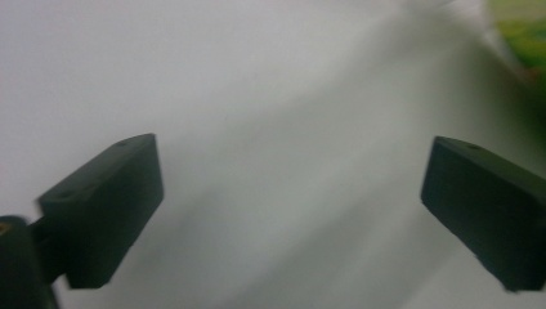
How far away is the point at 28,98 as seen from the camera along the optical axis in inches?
5.02

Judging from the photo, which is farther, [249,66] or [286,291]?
[249,66]

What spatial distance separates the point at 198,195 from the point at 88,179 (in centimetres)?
5.4

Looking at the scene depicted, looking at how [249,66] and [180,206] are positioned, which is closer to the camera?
[180,206]

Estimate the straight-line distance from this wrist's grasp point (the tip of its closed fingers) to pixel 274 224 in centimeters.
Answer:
2.4

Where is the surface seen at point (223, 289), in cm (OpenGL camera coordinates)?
(-1.7, -4.9, -10.0)

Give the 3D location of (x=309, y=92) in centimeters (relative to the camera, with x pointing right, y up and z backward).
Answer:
(2.0, 3.3, -14.7)

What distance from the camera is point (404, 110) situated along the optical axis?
5.88 inches

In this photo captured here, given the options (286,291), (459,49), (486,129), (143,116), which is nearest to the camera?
(286,291)

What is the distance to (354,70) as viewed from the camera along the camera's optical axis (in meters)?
0.159

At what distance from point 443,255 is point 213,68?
0.139m

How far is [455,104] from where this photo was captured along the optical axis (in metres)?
0.155

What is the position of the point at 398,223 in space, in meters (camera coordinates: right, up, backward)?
(0.055, -0.030, -0.120)

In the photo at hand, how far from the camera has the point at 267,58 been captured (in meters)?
0.156

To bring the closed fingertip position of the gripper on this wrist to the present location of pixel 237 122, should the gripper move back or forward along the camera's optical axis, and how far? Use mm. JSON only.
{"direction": "forward", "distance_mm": 21}

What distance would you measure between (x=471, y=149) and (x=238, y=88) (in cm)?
10.3

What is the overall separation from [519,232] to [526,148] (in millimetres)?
117

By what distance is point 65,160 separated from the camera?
116 millimetres

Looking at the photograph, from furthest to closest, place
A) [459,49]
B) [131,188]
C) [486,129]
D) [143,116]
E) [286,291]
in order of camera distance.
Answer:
[459,49], [486,129], [143,116], [286,291], [131,188]

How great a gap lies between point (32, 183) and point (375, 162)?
0.146 meters

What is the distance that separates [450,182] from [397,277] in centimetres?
4.9

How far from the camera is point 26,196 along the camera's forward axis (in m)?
0.107

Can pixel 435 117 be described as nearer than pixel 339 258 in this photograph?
No

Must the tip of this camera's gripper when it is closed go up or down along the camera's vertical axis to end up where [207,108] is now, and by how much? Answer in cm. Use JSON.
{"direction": "up", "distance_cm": 2.9}

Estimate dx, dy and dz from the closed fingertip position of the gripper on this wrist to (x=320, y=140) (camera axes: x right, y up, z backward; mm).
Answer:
(12, 13, -22)

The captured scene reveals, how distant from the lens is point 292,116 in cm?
13.9

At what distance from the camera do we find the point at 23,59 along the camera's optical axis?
0.137 meters
